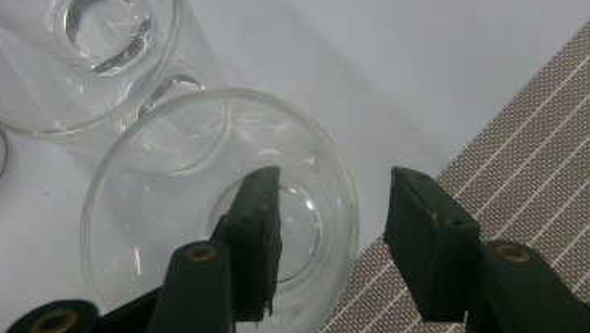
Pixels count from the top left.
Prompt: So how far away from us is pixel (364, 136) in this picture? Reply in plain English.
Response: The depth at pixel (364, 136) is 176 millimeters.

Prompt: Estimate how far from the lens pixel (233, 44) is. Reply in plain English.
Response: The photo places pixel (233, 44) at a depth of 196 millimeters.

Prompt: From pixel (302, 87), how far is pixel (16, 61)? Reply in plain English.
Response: Straight-line distance, pixel (302, 87) to pixel (16, 61): 168 millimeters.

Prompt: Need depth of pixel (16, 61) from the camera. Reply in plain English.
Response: The z-distance from the camera to pixel (16, 61) is 206 millimeters.

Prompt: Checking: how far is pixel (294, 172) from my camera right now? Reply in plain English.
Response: The z-distance from the camera to pixel (294, 172) is 177 millimeters.

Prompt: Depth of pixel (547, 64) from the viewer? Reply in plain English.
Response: From the viewpoint of this photo, pixel (547, 64) is 173 millimeters away.

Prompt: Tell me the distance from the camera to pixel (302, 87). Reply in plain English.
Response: Seen from the camera, pixel (302, 87) lies at a depth of 186 millimeters.

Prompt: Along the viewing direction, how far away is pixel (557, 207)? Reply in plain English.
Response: Relative to the camera, pixel (557, 207) sits at a depth of 158 millimeters.

